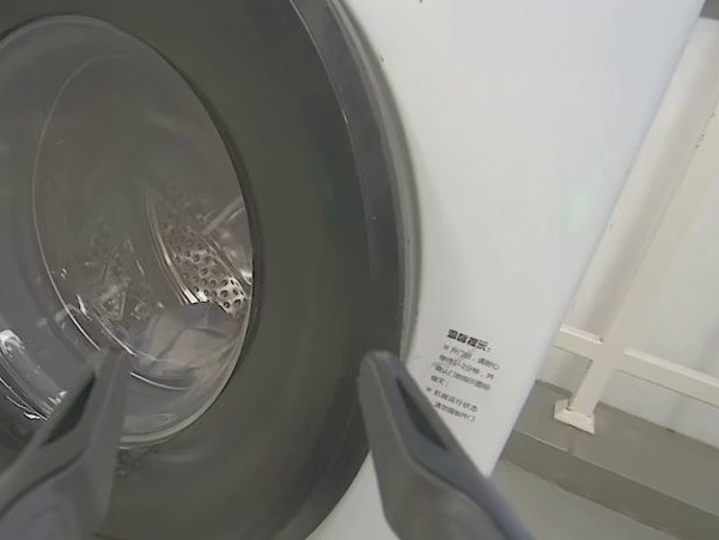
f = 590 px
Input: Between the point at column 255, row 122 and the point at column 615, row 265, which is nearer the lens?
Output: The point at column 255, row 122
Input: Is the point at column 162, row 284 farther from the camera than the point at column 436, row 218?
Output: Yes
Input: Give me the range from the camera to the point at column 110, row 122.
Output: 13.9 inches
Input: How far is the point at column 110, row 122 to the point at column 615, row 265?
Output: 33.1 inches
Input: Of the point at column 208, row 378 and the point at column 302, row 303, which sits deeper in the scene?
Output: The point at column 208, row 378
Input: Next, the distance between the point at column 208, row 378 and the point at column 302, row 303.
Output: 4.3 inches
